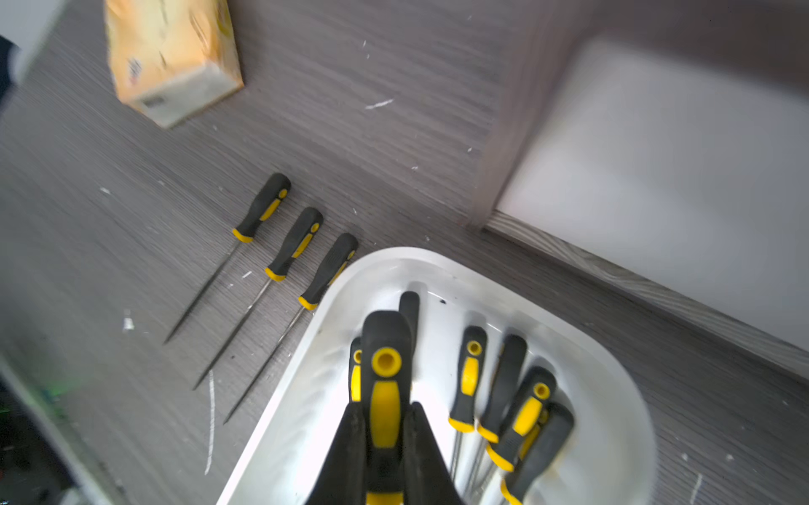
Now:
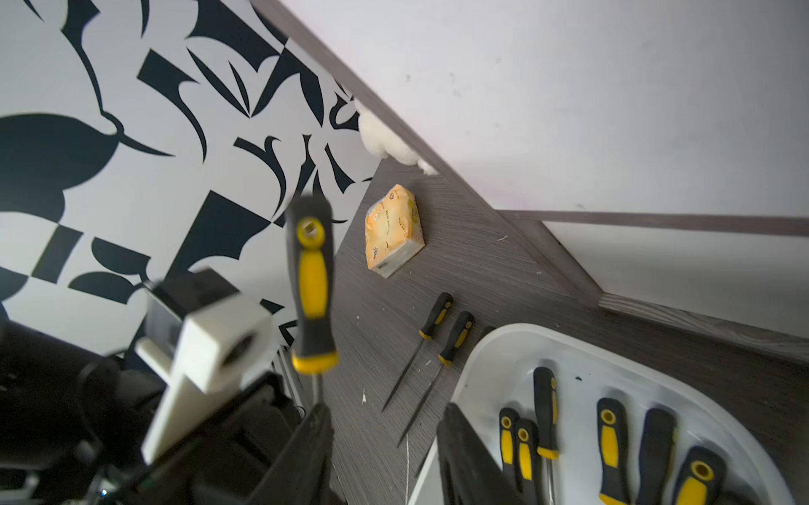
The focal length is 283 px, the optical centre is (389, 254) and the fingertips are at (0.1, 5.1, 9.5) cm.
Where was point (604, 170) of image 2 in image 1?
out of view
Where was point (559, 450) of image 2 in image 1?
[414, 378]
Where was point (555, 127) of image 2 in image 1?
out of view
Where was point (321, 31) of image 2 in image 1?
out of view
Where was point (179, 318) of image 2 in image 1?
out of view
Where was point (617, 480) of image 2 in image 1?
[468, 406]
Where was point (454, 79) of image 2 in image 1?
out of view
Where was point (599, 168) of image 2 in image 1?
out of view
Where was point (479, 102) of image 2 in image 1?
out of view
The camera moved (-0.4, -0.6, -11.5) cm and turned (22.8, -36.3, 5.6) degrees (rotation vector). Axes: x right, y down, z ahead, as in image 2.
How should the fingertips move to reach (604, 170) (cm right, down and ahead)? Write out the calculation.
Same point in image 1: out of view, so can't triangulate
Depth ≈ 8.5 cm
Right of the camera = (x - centre x) × depth / focal length = (604 - 389) × 8.5 / 283 = 6.5 cm
Down from the camera = (y - centre y) × depth / focal length = (170 - 254) × 8.5 / 283 = -2.5 cm
From the fingertips = (right, down, depth) - fingertips = (6.5, -2.5, 8.5) - (0.1, 5.1, 9.5) = (6.4, -7.6, -1.0) cm
Between the fingers? no
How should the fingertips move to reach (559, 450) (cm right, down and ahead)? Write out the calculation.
Same point in image 1: (414, 378)
Lens distortion: small
Without the rotation = (414, 378) rotated by (-22.8, 36.3, -5.6) degrees = (748, 649)
Disparity in y = 649 - 450 = 199 px
Pixels from centre = 649 - 254 = 395 px
Depth = (focal length × move down - pixels from centre × move ahead) / disparity = (283 × (-0.6) - 395 × (-11.5)) / 199 = (-169.8 - (-4542.5)) / 199 = 4372.7 / 199 = 22.0 cm
Right of the camera ≈ 13.3 cm
Down from the camera ≈ 14.2 cm
From the fingertips = (right, down, depth) - fingertips = (13.3, 14.2, 22.0) - (0.1, 5.1, 9.5) = (13.2, 9.1, 12.5) cm
Between the fingers? no
